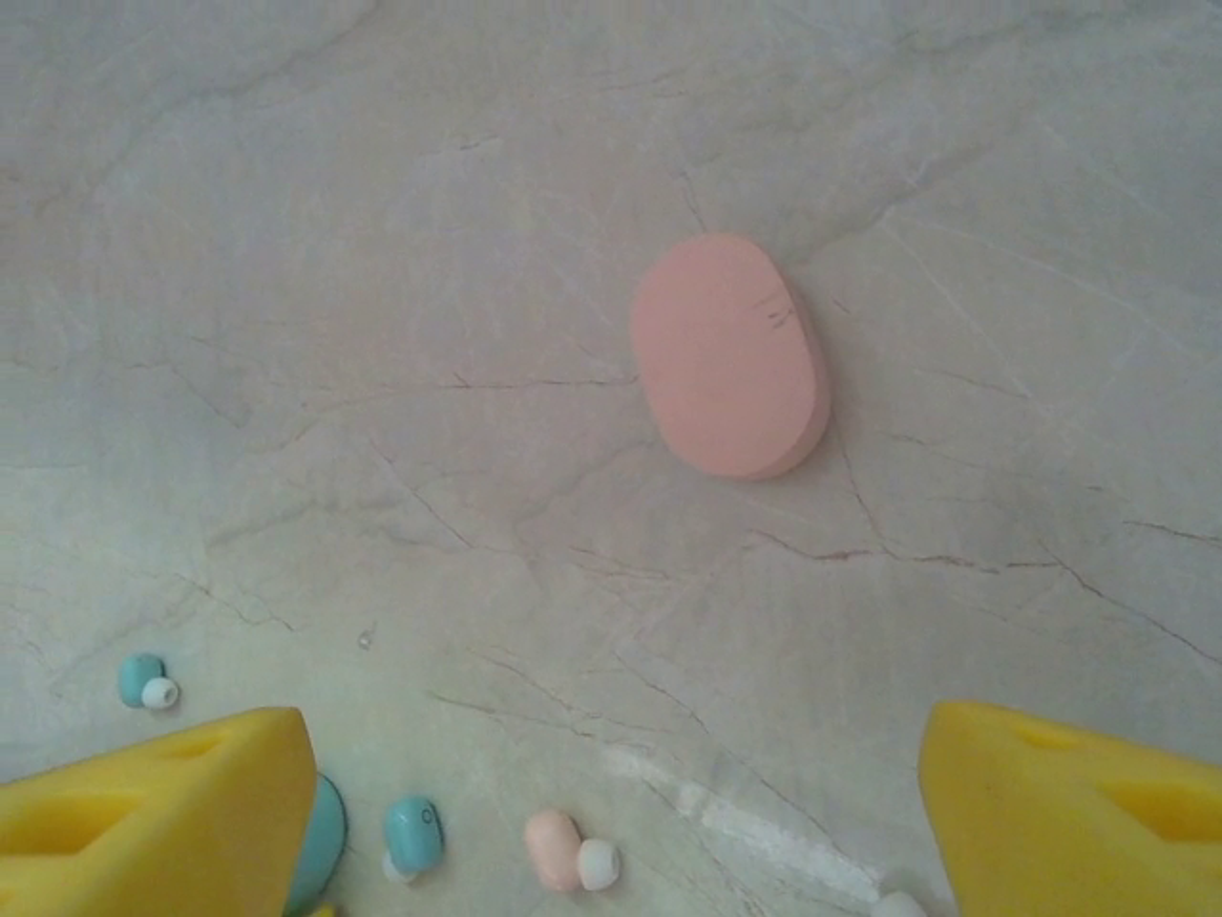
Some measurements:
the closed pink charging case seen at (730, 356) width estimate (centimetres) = 4.2
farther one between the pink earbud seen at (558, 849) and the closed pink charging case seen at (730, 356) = pink earbud
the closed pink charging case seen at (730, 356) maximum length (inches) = 2.4
